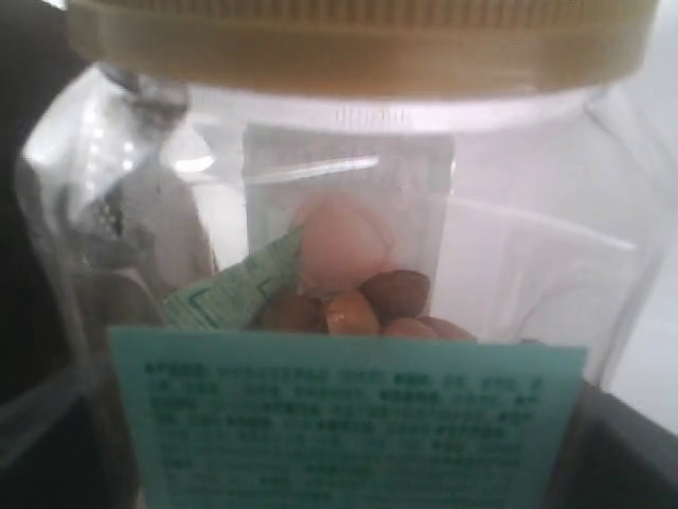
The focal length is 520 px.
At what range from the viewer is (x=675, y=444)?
0.079m

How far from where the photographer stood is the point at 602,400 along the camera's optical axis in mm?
91

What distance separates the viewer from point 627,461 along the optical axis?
0.242 ft

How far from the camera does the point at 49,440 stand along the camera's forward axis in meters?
0.073

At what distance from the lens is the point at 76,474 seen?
80 mm

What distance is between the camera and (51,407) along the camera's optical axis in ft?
0.264

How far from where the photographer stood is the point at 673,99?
41.0cm

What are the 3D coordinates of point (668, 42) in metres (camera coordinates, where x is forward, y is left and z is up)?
(0.405, -0.255, 0.145)

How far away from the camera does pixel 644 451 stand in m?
0.076

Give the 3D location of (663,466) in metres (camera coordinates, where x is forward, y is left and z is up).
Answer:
(0.072, -0.045, -0.032)
